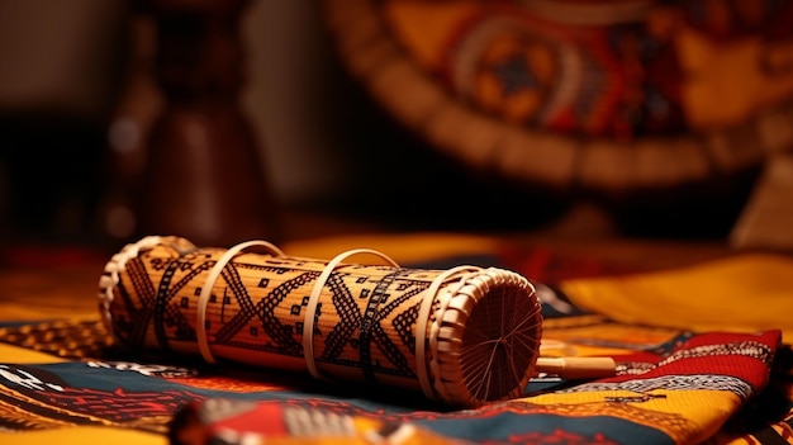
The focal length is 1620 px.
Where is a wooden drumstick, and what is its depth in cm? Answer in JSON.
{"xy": [577, 367], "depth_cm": 84.3}
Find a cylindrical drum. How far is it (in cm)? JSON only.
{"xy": [327, 316], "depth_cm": 80.4}
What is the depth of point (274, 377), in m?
0.860
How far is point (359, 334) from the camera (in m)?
0.790
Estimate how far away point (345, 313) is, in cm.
80.0
